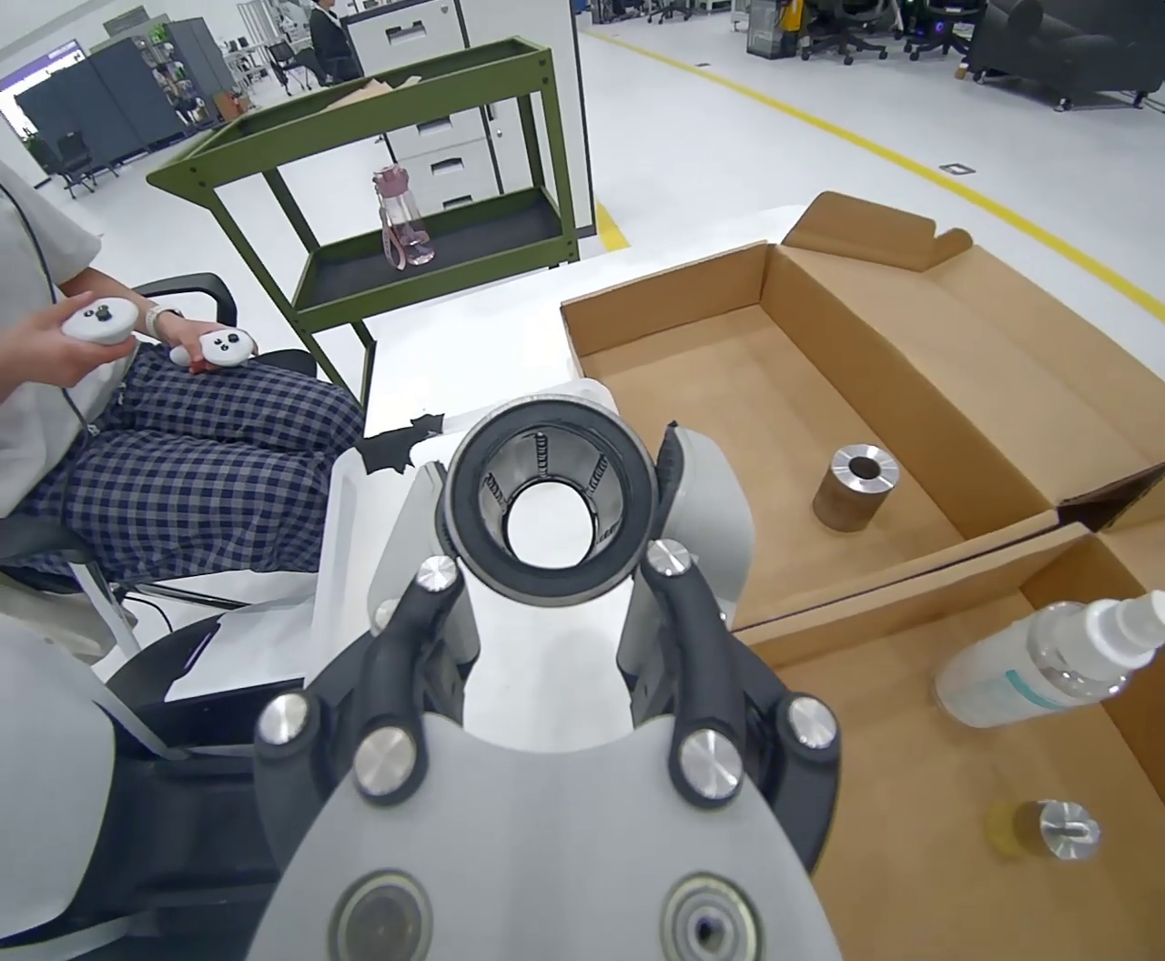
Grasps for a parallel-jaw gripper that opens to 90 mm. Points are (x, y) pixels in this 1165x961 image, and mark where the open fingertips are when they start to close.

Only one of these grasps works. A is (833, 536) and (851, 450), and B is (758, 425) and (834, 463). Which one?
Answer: A

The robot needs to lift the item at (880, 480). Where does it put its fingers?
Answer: [[807, 472], [896, 516]]

